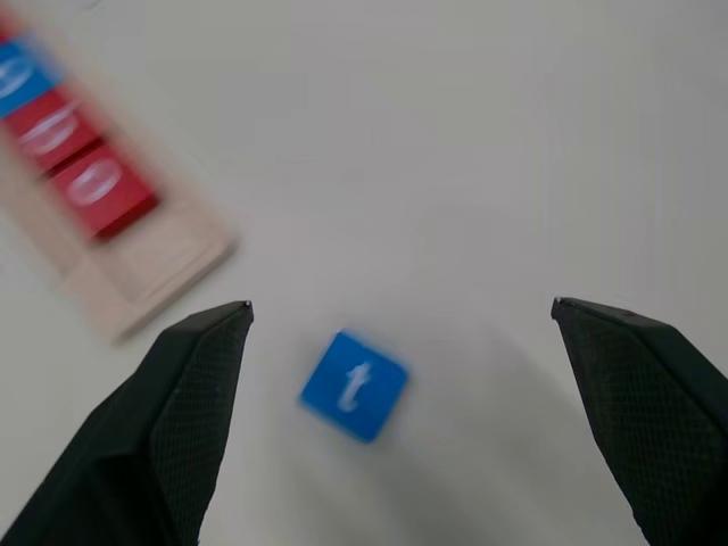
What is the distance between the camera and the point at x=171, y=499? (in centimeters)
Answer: 6.3 centimeters from the camera.
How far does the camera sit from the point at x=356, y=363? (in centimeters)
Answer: That's 16.7 centimeters.
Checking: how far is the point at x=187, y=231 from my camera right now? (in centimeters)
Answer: 20.3 centimeters, roughly.
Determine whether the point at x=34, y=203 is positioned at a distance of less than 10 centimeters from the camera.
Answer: no
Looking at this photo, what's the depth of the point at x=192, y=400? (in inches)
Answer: Maybe 2.7 inches.
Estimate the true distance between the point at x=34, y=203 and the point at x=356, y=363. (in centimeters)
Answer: Around 16.3 centimeters, point to point.
